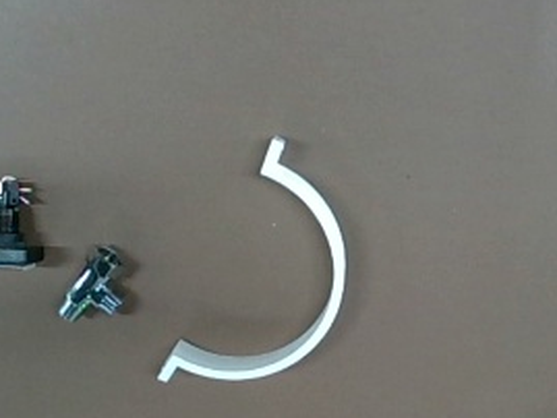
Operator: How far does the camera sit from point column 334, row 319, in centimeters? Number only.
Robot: 57.6
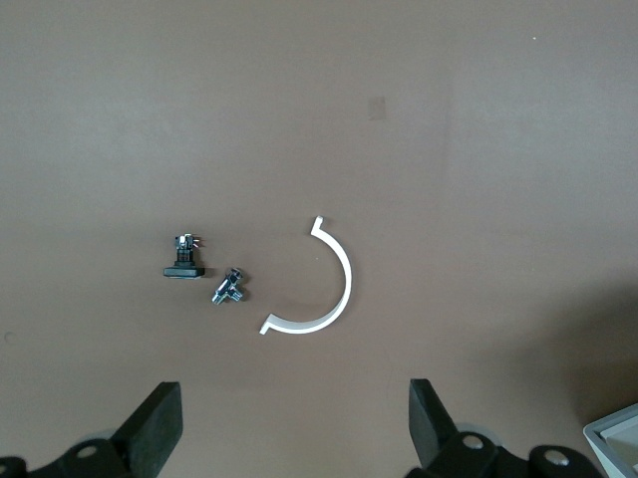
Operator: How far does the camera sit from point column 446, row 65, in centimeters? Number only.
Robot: 49.9
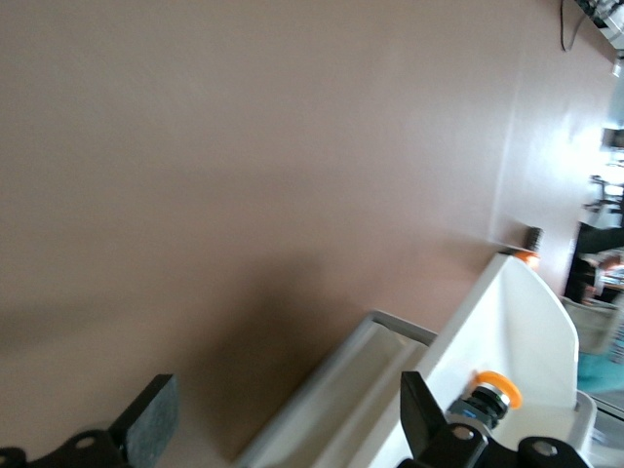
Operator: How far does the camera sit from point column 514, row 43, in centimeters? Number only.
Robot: 70.5
